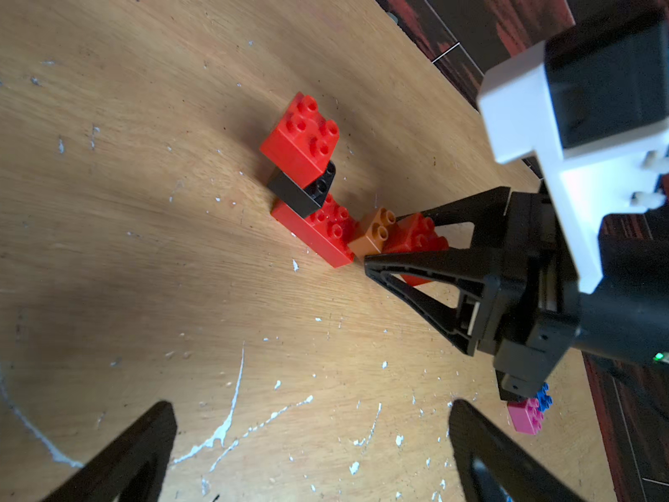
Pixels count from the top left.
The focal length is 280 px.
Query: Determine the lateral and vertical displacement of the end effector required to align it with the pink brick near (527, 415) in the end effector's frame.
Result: Jog 0.258 meters right and 0.216 meters down.
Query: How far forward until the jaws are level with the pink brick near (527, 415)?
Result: About 0.150 meters.
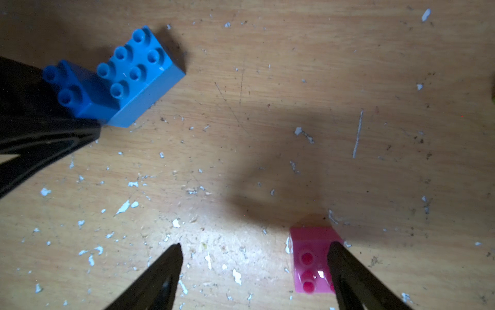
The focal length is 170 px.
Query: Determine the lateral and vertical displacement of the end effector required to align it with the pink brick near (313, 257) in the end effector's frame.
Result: Jog 0.038 meters right and 0.011 meters down.
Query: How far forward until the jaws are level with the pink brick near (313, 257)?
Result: About 0.005 meters.
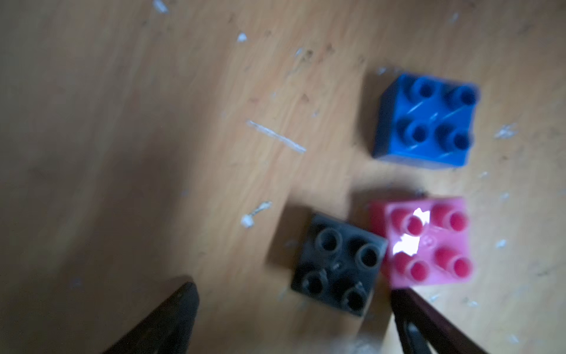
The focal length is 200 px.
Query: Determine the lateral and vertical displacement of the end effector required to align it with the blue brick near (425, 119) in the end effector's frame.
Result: Jog 0.055 meters right and 0.072 meters up.
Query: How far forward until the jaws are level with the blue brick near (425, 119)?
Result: About 0.019 meters.
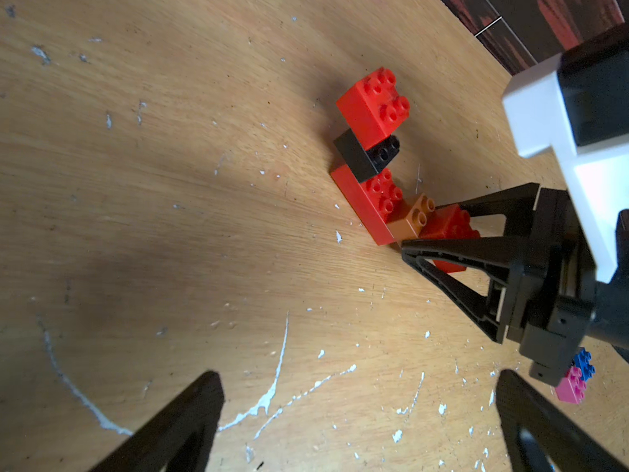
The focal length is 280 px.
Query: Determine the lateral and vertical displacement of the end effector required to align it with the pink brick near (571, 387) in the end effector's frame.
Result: Jog 0.256 meters right and 0.220 meters down.
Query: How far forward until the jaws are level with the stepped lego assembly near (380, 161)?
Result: About 0.116 meters.
